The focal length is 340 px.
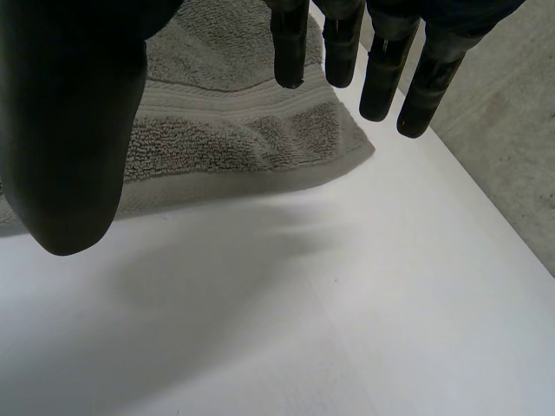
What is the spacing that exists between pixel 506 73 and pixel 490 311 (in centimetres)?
44.9

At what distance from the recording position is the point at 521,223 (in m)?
0.580

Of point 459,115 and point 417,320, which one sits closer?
point 417,320

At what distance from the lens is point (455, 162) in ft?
2.024

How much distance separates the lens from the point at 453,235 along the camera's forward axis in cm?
43.7

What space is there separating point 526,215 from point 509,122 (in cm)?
16.2

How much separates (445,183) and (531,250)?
0.201 meters

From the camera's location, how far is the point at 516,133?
22.83 inches

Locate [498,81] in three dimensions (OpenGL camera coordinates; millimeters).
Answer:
(394, 217, -595)

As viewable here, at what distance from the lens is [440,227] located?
1.398ft

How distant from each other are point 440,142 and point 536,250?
9.56 inches

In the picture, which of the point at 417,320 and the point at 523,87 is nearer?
the point at 417,320

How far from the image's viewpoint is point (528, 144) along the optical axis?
22.35 inches

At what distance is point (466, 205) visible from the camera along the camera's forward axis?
1.719 ft

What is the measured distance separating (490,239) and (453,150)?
0.723ft

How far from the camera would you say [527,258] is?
0.532m

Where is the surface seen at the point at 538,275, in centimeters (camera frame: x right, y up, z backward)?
(40.3, -10.7, -51.6)

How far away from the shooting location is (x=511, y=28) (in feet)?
1.895

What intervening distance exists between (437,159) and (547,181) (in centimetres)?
17.5

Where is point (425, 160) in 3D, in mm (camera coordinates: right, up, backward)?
(240, 71, -542)
